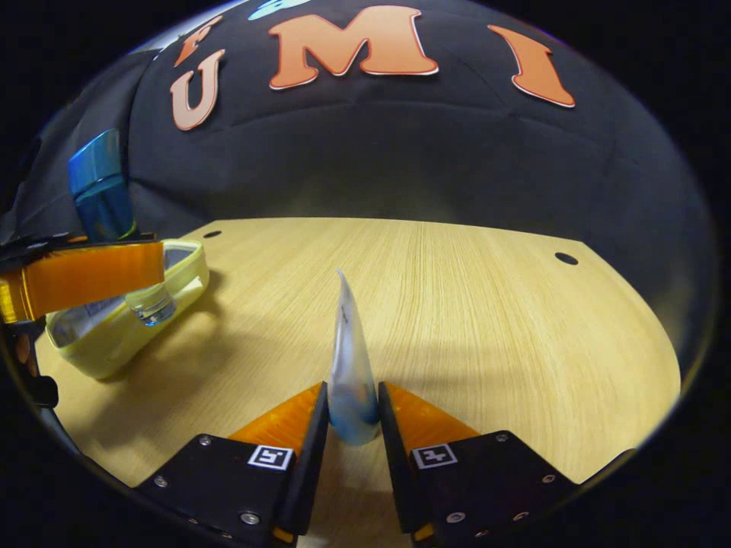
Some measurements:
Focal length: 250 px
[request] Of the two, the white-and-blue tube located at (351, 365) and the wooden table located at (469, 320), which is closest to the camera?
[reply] It looks like the white-and-blue tube is nearer.
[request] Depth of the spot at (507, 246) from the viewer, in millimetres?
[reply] 421 millimetres.
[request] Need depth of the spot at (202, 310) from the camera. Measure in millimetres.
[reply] 280 millimetres or so.
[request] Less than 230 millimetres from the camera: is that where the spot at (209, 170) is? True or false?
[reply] false
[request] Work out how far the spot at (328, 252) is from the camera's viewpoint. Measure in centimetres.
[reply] 42.4 centimetres, roughly.
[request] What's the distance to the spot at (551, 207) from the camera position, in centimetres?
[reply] Its depth is about 41.3 centimetres.
